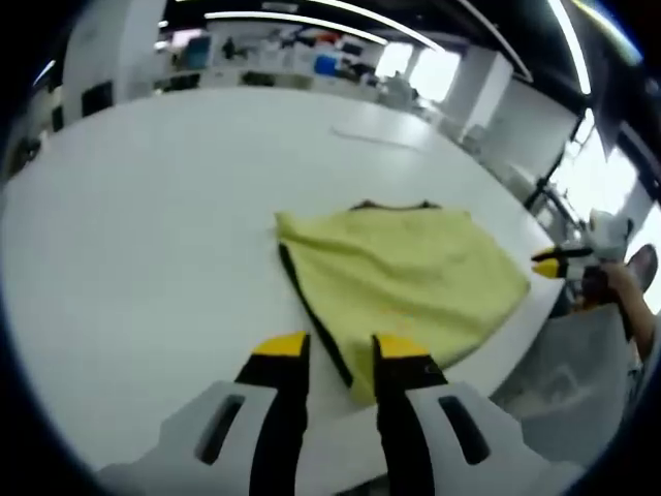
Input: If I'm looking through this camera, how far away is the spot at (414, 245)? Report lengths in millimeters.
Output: Approximately 271mm.
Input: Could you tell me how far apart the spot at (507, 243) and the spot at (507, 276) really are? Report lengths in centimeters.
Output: Close to 14.4cm.
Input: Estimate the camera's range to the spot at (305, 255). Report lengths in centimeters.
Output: I'd say 20.9cm.
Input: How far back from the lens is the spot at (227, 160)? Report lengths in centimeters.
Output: Estimated at 30.2cm.
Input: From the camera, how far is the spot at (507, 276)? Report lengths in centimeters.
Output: Depth: 28.1cm.
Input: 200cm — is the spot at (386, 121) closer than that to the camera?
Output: yes
